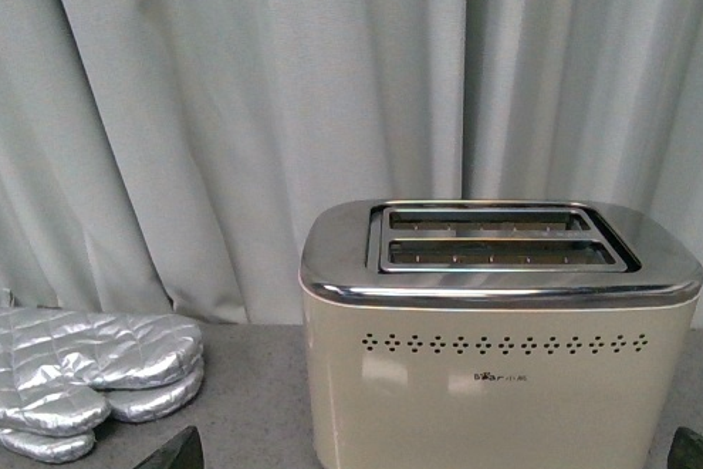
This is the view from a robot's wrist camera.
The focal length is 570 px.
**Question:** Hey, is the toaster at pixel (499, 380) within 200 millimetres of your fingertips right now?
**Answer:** no

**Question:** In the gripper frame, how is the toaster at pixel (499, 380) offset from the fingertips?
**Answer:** 65 millimetres right, 137 millimetres down, 203 millimetres forward

